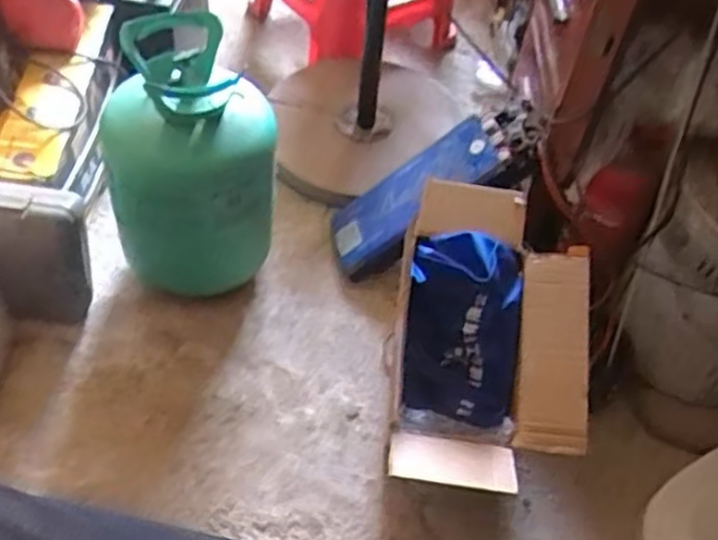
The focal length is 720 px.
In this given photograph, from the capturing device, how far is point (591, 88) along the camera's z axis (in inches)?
36.93

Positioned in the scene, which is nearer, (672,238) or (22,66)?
(672,238)

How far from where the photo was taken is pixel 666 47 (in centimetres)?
81.1

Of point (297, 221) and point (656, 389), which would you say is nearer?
point (656, 389)

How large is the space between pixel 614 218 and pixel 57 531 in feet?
2.906

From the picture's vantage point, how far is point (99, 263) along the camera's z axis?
120.6cm

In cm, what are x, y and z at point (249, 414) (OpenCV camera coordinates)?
(-15.9, 20.9, 103.7)

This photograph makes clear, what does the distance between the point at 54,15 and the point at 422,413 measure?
815mm

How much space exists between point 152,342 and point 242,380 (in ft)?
0.483

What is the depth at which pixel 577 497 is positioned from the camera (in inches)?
39.28

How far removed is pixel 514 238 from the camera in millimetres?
940

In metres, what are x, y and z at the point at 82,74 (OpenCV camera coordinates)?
(-0.473, -0.334, 1.231)

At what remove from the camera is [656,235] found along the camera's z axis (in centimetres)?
98.2

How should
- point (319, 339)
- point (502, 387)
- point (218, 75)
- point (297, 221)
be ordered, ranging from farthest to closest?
point (297, 221) → point (319, 339) → point (218, 75) → point (502, 387)

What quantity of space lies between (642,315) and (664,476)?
0.235 meters

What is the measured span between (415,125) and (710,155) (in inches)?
29.04

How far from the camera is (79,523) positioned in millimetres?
301

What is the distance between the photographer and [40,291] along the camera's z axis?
102.0 centimetres

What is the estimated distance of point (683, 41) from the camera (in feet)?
2.598

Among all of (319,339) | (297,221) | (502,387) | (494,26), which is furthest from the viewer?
(494,26)

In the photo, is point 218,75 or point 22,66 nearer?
point 218,75

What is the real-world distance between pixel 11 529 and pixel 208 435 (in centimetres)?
75.3

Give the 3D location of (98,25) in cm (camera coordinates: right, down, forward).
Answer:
(-48.8, -45.8, 134.8)
